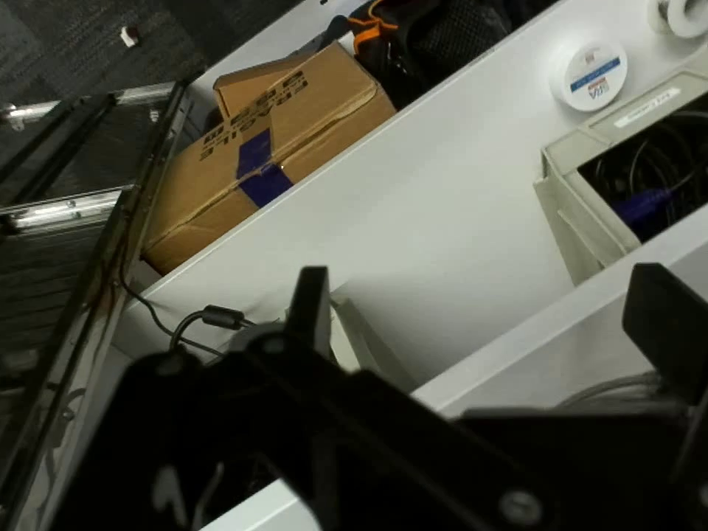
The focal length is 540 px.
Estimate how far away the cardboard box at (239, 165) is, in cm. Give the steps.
True size ≈ 32.6 cm
Edge pixels: (147, 232), (368, 74)
Size in pixels = √((368 - 147)² + (232 - 74)²) = 272 px
Depth = focal length × true size / size in pixels = 540 × 32.6 / 272 = 64.7 cm
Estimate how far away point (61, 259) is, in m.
0.576
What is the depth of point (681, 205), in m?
0.496
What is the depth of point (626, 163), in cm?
51.7
